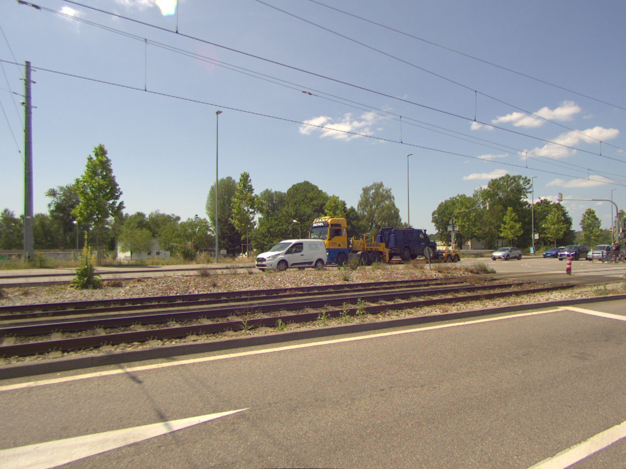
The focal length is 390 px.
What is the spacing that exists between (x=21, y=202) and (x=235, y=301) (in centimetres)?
2112

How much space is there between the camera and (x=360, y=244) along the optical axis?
3248 centimetres

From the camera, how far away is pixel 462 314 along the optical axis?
7.32 m

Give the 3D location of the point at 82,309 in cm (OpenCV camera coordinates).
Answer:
(-509, 160, 833)

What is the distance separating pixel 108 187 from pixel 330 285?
67.5ft

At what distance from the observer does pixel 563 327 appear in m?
6.66

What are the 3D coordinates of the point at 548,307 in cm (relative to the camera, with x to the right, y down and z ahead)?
(499, 149, 830)

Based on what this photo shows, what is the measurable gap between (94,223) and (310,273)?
1762 centimetres

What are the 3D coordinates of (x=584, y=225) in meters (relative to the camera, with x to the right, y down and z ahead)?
(52.29, -1.61, 75.84)

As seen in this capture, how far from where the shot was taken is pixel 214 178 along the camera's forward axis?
31.9m

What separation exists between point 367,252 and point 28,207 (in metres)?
24.2

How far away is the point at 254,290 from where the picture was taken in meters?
12.4

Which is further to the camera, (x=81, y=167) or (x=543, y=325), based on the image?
(x=81, y=167)

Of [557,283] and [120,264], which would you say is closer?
[557,283]

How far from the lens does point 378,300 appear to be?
10.8 metres

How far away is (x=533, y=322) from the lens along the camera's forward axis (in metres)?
6.96

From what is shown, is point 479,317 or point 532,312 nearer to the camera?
point 479,317

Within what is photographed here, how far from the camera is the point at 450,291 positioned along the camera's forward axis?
1272 centimetres

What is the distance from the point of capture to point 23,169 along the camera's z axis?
2320 centimetres

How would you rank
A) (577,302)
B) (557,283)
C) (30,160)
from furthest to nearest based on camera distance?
(30,160), (557,283), (577,302)

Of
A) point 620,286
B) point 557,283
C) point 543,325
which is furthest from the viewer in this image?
point 557,283

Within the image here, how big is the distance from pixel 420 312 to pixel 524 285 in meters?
6.46

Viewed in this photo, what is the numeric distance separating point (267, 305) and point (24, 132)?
2318 centimetres
